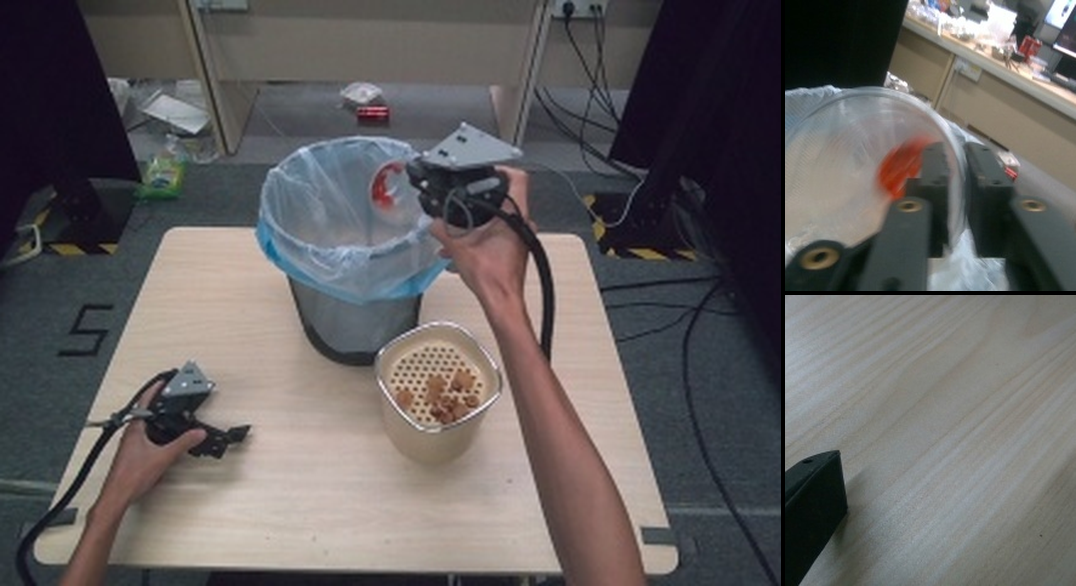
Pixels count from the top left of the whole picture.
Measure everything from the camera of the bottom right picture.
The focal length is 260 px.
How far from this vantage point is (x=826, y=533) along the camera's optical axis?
0.253 feet

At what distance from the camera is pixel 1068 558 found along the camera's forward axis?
8.8 cm

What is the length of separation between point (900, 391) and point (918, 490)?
4.9 cm

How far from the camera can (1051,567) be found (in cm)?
8.7

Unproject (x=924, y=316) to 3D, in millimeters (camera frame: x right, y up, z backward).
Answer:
(-3, 70, -150)

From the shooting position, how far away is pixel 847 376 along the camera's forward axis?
0.431 feet

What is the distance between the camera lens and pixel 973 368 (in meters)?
0.130

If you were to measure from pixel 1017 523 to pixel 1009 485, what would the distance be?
0.048ft

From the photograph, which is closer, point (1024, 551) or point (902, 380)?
point (1024, 551)

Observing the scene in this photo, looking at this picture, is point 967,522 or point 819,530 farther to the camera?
point 967,522

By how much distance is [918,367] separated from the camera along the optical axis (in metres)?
0.132

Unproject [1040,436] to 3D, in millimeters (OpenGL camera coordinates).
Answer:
(48, 2, -111)

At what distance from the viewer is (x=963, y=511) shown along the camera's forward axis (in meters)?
0.098

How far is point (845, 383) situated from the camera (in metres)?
0.130

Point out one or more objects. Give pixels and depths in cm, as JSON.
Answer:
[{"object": "table", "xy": [949, 386], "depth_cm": 12.6}]

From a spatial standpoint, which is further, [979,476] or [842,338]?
[842,338]

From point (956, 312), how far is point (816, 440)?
103 millimetres

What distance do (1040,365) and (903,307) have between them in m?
0.085
